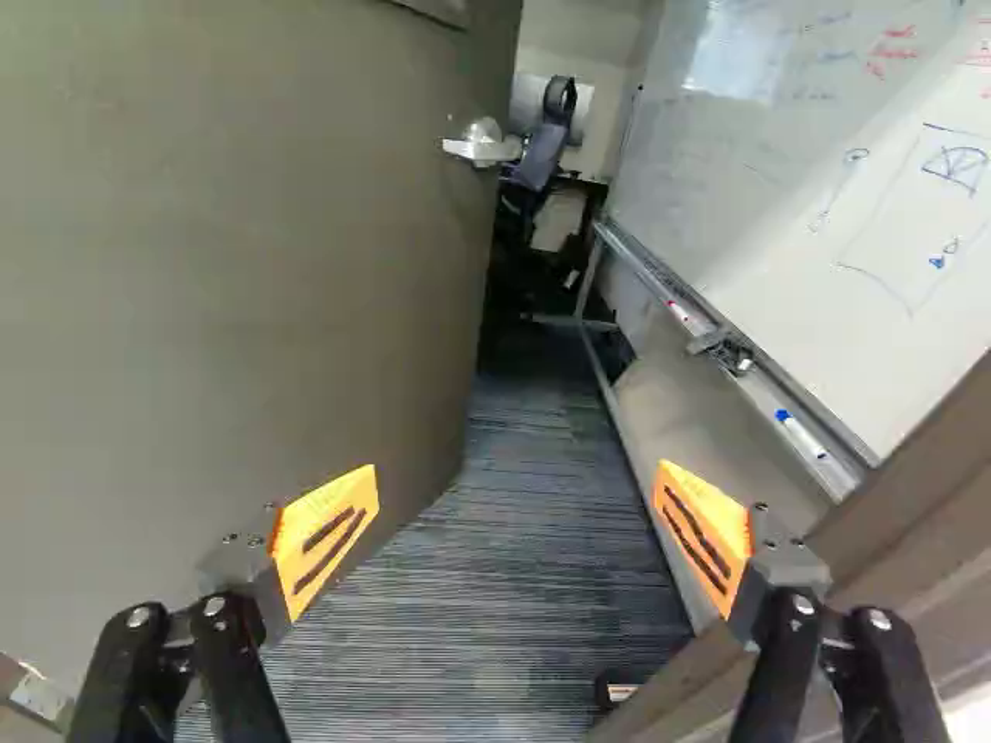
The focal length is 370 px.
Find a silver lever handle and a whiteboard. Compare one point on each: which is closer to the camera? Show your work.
Silver lever handle: at (483, 146), depth ≈ 61.3 cm
Whiteboard: at (802, 169), depth ≈ 75.3 cm
Comparison: 61.3 < 75.3
Answer: silver lever handle
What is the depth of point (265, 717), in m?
0.075
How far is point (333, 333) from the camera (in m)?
0.609
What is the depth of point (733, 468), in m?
1.030
